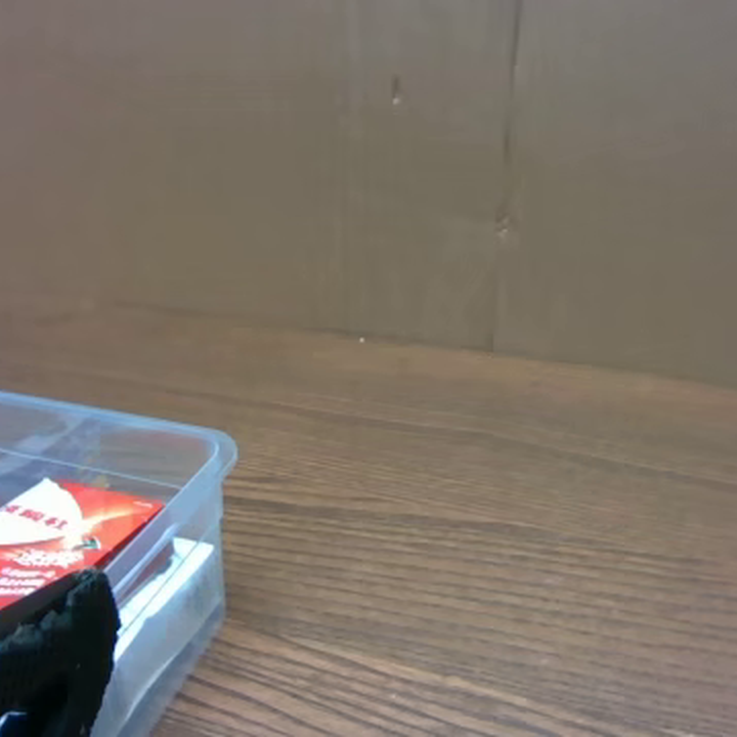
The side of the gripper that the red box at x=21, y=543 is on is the left.
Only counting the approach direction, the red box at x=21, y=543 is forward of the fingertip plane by 14.1 cm.
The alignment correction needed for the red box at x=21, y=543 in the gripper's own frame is 16.4 cm to the left and 10.6 cm down.
